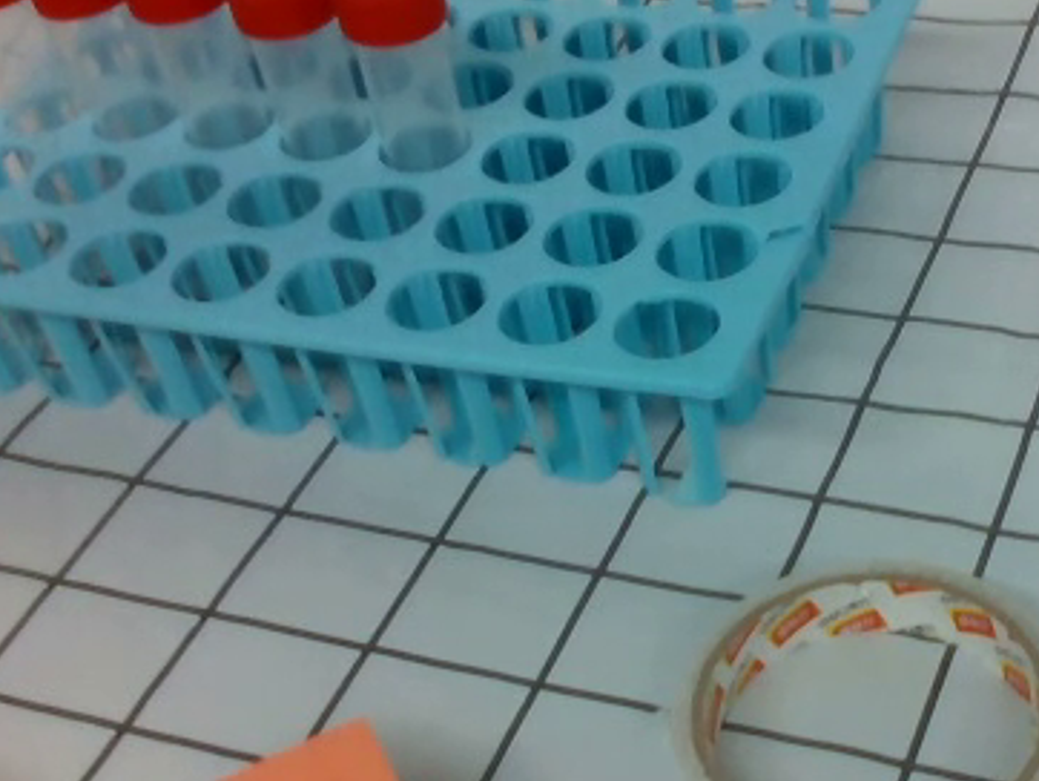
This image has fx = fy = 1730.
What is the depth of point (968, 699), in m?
0.42
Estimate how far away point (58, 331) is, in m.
0.51
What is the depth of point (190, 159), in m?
0.52
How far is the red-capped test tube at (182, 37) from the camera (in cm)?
50.5
